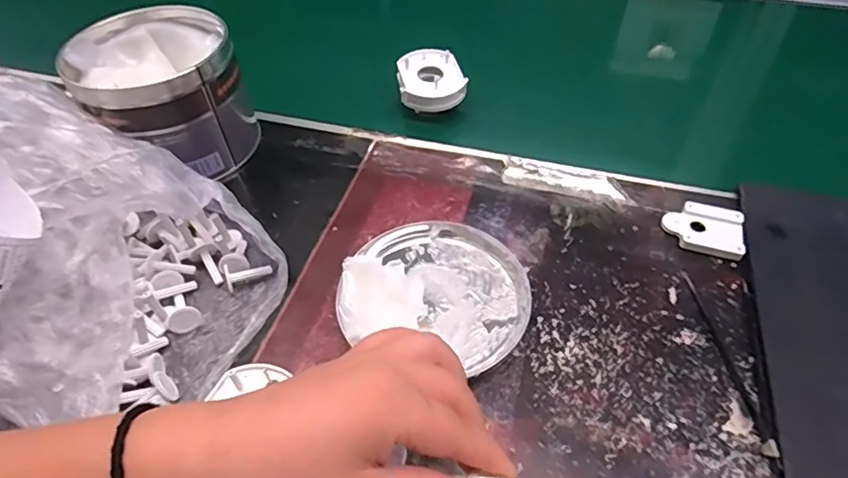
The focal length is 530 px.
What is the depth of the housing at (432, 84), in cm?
51.6
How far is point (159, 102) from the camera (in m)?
0.408
